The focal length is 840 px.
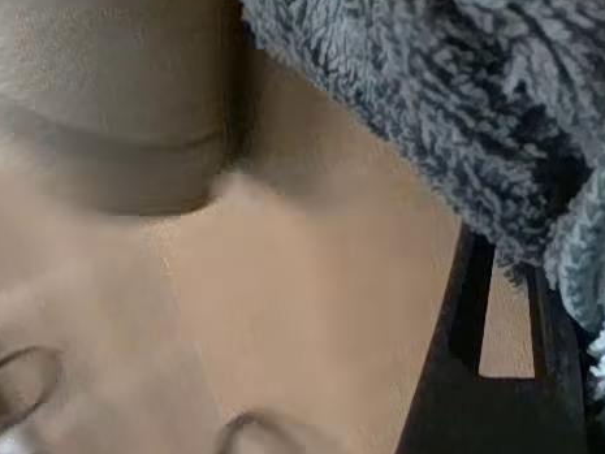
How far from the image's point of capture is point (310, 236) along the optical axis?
34.1cm

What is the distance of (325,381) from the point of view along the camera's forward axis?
395 mm

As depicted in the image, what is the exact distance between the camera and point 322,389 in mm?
402

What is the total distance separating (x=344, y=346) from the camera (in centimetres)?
36.4

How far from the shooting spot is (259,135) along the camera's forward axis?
1.102 ft

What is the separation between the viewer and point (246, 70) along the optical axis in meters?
0.318

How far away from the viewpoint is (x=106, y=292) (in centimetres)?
60.0

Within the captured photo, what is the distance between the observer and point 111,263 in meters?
0.568
